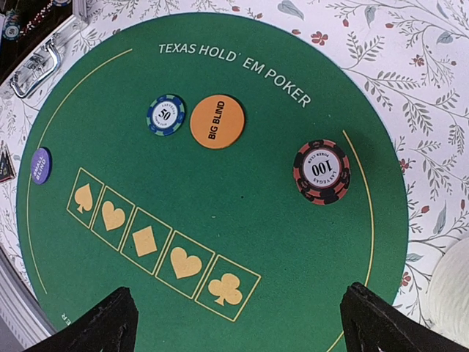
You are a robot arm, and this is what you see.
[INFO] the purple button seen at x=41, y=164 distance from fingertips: 12 inches
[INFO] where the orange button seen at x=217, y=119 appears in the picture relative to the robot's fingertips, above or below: Above
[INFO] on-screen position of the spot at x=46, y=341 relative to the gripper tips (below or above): Below
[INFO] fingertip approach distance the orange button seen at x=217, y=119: 6 inches
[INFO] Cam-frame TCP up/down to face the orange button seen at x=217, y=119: Up
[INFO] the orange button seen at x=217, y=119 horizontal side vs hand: Left
